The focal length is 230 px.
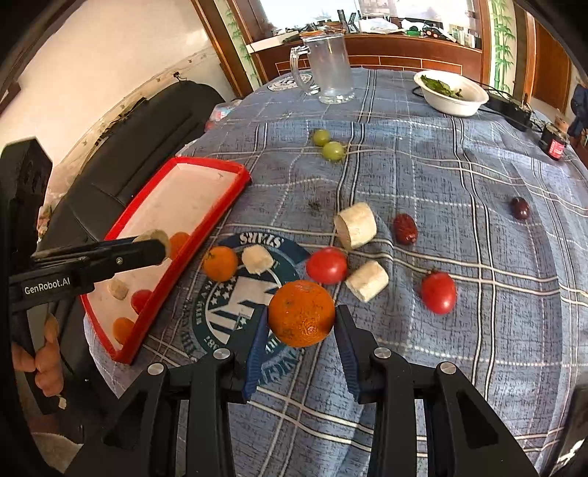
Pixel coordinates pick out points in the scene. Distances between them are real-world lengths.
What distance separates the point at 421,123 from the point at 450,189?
4.96 inches

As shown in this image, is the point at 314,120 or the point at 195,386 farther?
the point at 314,120

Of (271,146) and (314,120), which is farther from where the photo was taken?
(271,146)

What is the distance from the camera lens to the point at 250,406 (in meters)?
0.154

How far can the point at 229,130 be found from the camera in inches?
16.32

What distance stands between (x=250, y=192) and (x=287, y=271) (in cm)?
13.5

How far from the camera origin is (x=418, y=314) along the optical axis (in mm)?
154

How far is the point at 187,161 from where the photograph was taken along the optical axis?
34.2 cm

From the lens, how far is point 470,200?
0.192m

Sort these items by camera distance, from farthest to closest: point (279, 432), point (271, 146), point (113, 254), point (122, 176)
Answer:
1. point (122, 176)
2. point (271, 146)
3. point (279, 432)
4. point (113, 254)

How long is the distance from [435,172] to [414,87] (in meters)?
0.346

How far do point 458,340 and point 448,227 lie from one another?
4.39 inches

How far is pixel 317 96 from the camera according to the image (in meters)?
0.421

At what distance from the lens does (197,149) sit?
0.382 meters

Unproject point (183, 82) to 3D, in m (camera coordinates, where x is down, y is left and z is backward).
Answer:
(-0.973, 0.661, -0.891)

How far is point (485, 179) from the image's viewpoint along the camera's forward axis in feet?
0.677

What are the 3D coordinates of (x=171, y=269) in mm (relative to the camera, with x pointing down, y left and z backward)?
(19, 139, -218)
